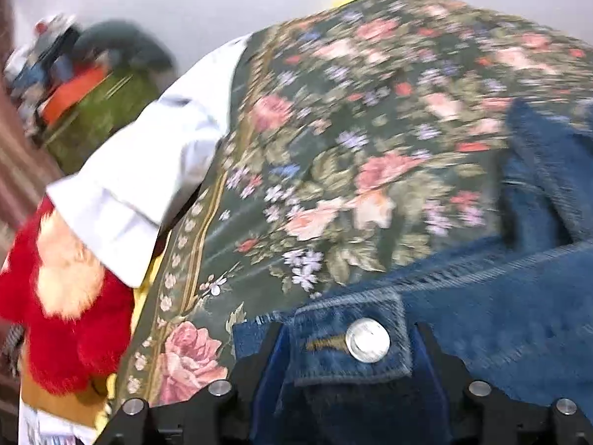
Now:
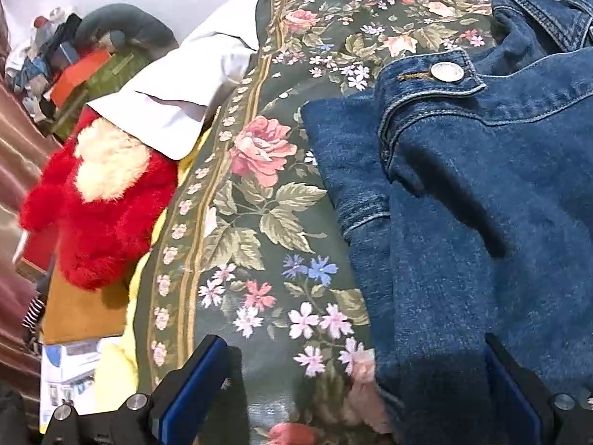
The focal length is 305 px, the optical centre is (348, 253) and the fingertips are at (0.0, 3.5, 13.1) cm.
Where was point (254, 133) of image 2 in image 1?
[182, 349]
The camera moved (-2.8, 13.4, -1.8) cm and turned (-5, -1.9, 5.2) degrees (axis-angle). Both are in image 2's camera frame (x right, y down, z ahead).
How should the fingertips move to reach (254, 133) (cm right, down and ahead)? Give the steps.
Same point in image 1: (182, 349)
Lens distortion: too large to triangulate
Depth by eye ≈ 18.7 cm
Right of the camera ≈ -6.3 cm
Down from the camera ≈ -8.1 cm
From the fingertips = (right, down, depth) − fingertips = (-6.3, -8.1, 18.7) − (0.0, 3.5, 13.1) = (-6.3, -11.6, 5.6) cm
Is that point where the fingertips would close? no
